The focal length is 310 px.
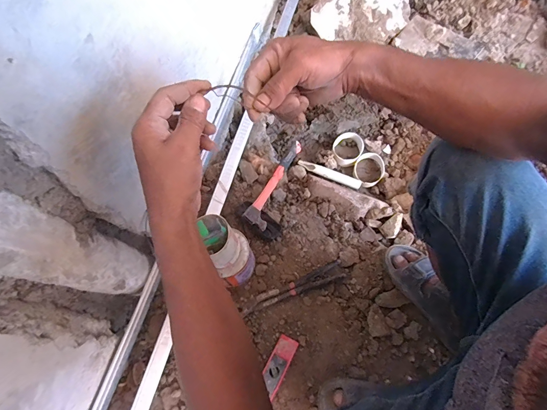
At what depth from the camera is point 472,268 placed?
1.271ft

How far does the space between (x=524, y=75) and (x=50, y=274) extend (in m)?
0.564

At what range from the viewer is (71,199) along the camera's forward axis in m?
0.389

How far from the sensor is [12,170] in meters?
0.313

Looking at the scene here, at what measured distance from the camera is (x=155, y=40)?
1.462ft

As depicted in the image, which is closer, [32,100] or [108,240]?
[32,100]

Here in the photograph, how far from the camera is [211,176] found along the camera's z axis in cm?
72.4

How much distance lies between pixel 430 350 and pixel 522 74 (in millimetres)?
535

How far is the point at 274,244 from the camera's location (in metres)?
0.685

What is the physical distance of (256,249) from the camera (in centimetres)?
68.1

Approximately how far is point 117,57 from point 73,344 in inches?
14.99

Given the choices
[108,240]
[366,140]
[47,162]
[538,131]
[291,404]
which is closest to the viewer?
[538,131]

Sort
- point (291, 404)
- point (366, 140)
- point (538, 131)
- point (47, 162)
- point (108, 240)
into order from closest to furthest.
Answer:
1. point (538, 131)
2. point (47, 162)
3. point (108, 240)
4. point (291, 404)
5. point (366, 140)

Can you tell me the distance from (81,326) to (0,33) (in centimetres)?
39.5

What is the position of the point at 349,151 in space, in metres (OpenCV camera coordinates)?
(0.227, -0.156, 0.916)

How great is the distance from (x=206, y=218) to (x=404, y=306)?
0.446m

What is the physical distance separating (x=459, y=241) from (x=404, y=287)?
0.901 ft

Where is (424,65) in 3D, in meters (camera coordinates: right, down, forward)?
(0.154, -0.141, 0.316)

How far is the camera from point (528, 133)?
30.0cm

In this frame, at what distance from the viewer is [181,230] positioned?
0.941 feet

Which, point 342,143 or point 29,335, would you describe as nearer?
point 29,335

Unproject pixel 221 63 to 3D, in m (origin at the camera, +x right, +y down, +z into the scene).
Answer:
(-0.106, -0.293, 0.668)

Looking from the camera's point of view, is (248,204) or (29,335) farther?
(248,204)
